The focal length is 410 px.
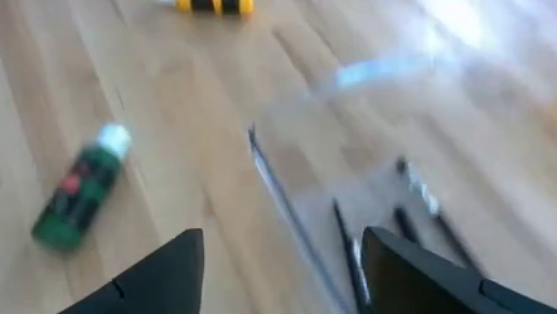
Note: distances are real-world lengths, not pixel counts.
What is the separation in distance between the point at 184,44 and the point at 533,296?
0.366 metres

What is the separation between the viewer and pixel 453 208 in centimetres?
33.5

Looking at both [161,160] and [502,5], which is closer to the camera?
[161,160]

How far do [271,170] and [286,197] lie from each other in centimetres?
2.7

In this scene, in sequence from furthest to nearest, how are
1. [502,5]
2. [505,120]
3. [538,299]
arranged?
[502,5]
[505,120]
[538,299]

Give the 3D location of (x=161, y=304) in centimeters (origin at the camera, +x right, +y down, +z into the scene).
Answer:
(-2.0, 2.6, 6.9)

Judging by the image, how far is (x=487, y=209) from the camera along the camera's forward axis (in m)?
0.337

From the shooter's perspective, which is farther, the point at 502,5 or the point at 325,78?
the point at 502,5

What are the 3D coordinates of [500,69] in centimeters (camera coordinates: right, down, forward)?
(22.2, -8.6, 42.9)

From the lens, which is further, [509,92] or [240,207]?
[509,92]

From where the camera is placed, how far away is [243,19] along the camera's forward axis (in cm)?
43.9

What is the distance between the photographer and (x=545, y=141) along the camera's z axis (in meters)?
0.381

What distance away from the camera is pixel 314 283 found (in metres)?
0.290

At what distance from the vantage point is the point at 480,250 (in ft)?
1.039

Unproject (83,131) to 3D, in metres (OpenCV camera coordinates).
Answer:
(-0.167, -0.022, 0.345)

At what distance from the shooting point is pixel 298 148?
35.5 centimetres

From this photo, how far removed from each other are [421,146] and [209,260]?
206 millimetres

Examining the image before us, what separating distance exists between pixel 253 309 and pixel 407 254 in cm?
20.7

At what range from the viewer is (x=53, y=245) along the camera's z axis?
0.877 ft

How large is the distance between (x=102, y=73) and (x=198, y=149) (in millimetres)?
127

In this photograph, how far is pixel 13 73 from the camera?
0.373 m

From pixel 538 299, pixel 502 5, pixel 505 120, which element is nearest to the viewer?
pixel 538 299

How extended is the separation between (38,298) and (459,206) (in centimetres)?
32.1
